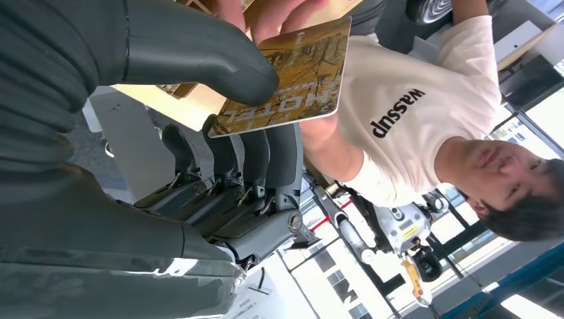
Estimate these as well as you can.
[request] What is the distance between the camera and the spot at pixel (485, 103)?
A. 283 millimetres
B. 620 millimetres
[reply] B. 620 millimetres
